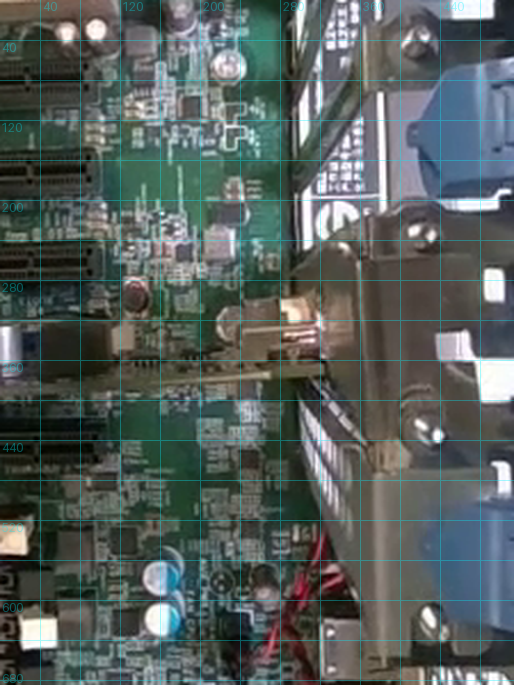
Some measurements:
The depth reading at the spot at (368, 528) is 4 in.
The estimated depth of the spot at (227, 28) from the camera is 8 in.
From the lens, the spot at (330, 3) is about 5 in away.
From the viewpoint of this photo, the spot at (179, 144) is 8 in away.
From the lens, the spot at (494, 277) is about 4 in away.
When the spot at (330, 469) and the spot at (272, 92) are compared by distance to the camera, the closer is the spot at (330, 469).
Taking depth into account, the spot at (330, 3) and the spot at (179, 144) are 3 in apart.
